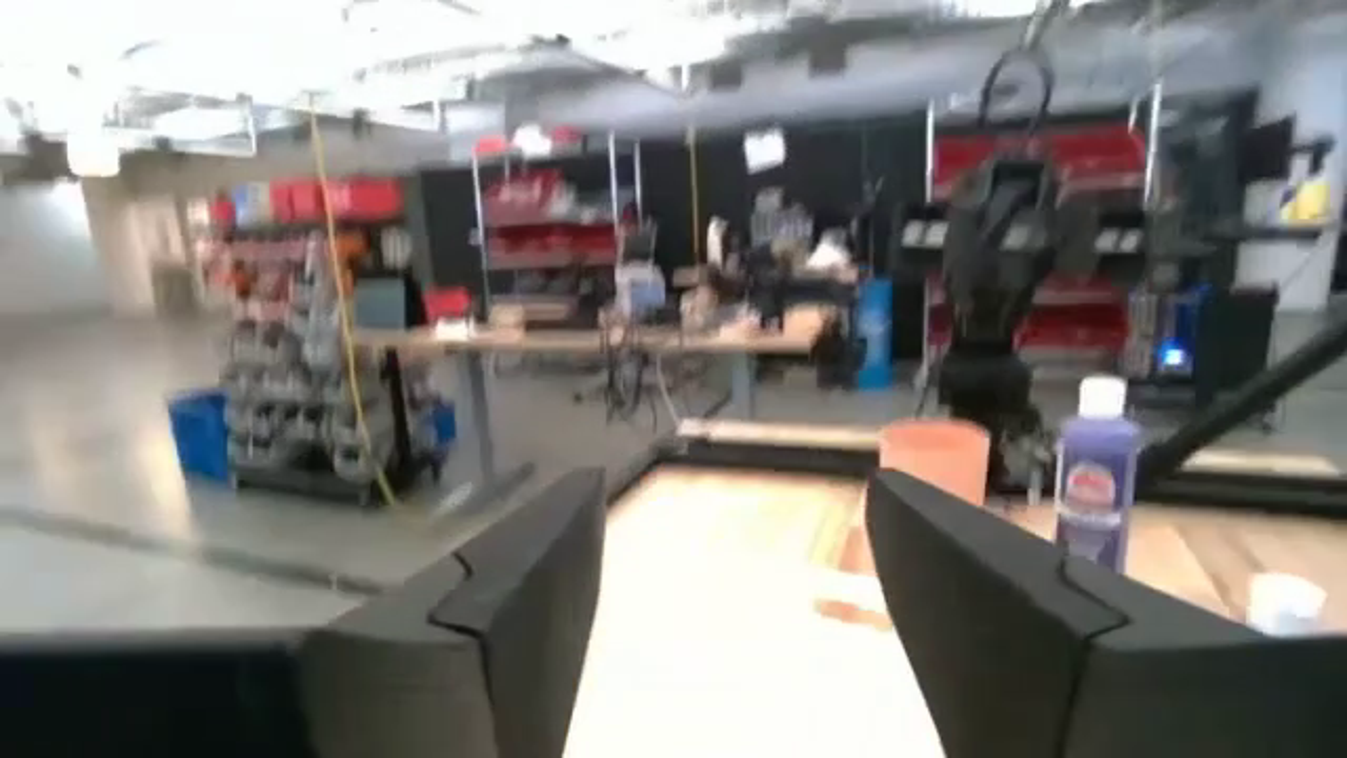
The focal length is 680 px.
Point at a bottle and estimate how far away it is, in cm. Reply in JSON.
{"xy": [1101, 439], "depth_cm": 47.1}
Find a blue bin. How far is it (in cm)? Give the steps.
Position in the image: (198, 407)
Edges: (196, 392), (201, 476)
Size in pixels = sqrt((201 - 196)^2 + (476 - 392)^2) = 84 px
Physical size ≈ 43.8 cm
Distance = focal length * physical size / size in pixels = 680 * 43.8 / 84 = 354.6 cm
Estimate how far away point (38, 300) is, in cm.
472.3
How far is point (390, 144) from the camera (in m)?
5.196
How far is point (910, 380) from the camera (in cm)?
423.3
